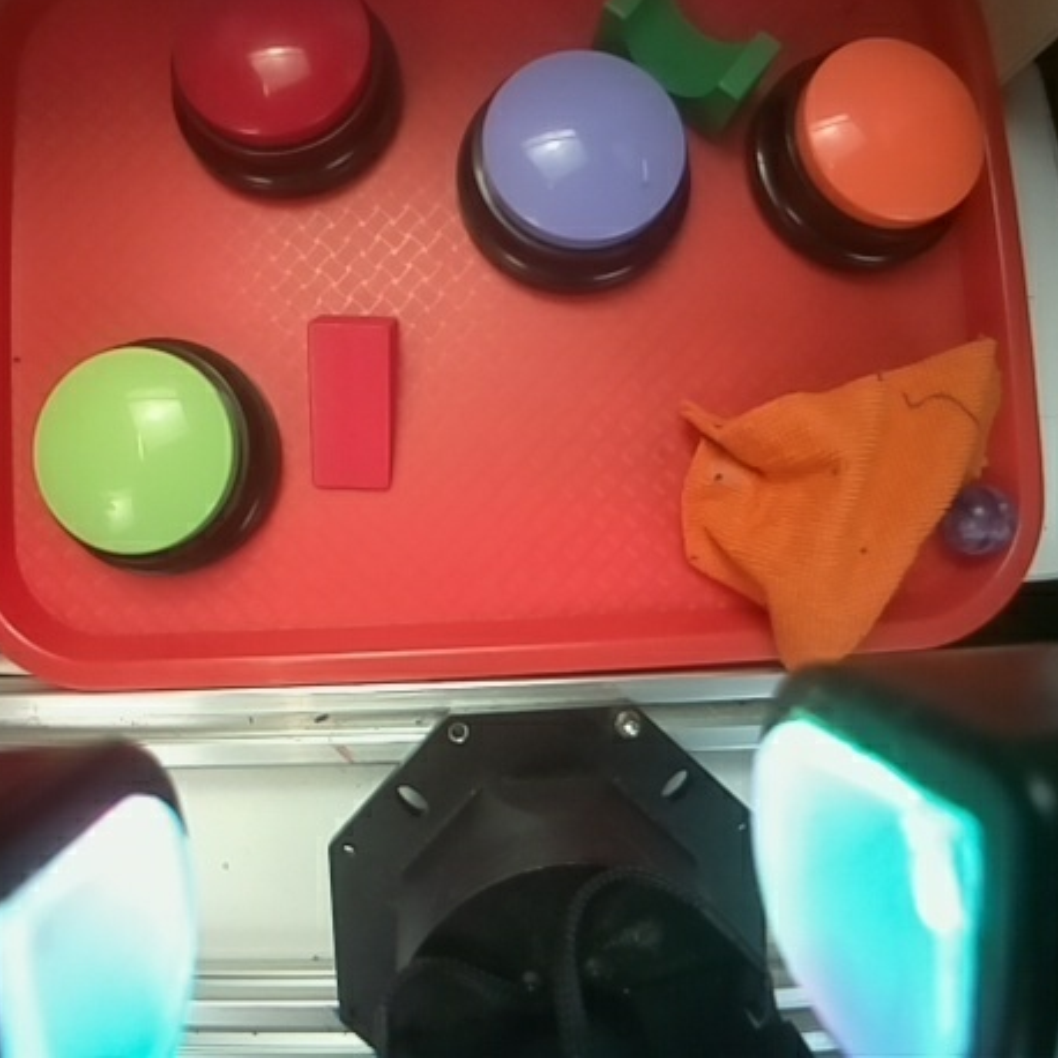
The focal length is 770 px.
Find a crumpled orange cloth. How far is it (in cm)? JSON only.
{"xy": [842, 497], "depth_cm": 24.2}
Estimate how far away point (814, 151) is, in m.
0.265
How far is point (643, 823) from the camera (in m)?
0.249
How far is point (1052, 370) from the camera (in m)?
0.301
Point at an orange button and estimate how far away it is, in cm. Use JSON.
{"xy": [888, 144], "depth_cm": 26.2}
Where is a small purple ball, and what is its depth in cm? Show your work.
Location: (980, 520)
Opposite edges: (965, 558), (999, 489)
Size in pixels = sqrt((999 - 965)^2 + (558 - 489)^2) = 77 px
Real size: about 2.9 cm
Depth = focal length * real size / size in pixels = 770 * 2.9 / 77 = 29.0 cm
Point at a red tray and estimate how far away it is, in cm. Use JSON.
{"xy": [477, 599], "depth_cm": 29.3}
